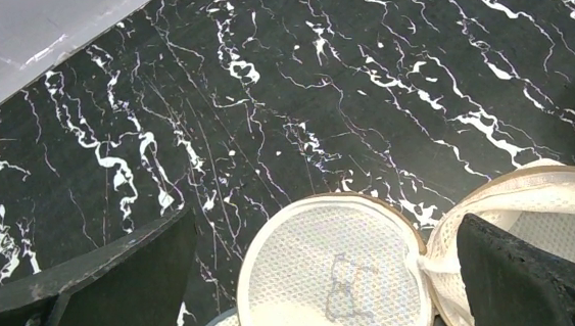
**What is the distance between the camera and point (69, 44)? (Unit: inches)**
22.6 in

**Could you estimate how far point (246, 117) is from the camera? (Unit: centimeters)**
46.3 cm

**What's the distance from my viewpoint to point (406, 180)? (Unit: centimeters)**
38.8 cm

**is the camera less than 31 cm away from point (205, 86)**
no

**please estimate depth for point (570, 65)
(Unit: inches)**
15.2 in

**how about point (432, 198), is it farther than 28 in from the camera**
no

